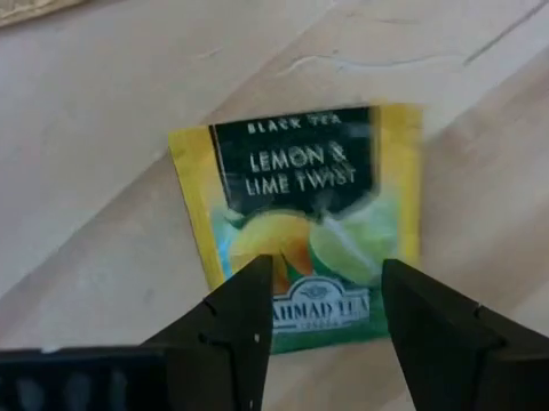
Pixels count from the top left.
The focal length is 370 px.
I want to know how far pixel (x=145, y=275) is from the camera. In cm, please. 11.5cm
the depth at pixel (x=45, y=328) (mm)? 118mm
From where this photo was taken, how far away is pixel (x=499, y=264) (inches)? 4.9in
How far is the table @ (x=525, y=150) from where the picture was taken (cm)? 11.1cm
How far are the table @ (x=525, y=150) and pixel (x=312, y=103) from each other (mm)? 70mm
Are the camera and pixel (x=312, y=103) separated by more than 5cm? Yes
